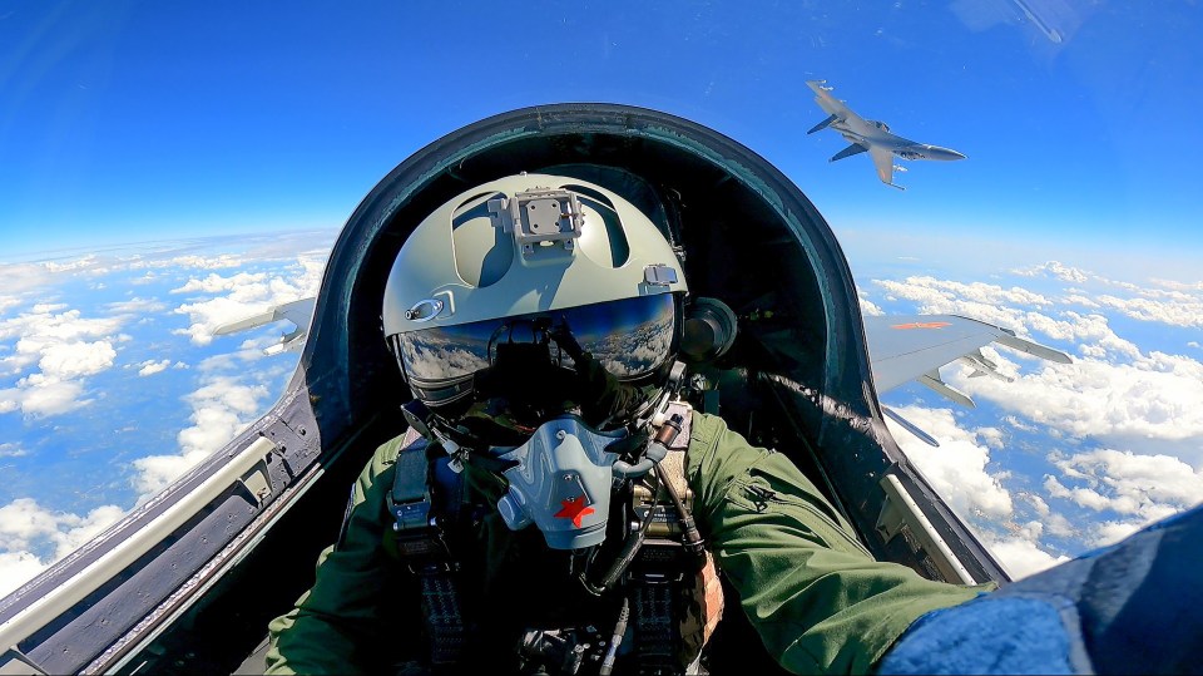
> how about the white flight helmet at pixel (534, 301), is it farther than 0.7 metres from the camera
No
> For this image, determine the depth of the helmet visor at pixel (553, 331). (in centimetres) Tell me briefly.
Measured from the camera, the helmet visor at pixel (553, 331) is 47 centimetres away.
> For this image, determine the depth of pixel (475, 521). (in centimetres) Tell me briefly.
From the lens, pixel (475, 521) is about 53 centimetres away.
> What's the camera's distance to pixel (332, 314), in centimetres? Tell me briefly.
The distance from the camera to pixel (332, 314) is 69 centimetres.
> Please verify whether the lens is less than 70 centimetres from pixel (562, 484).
Yes
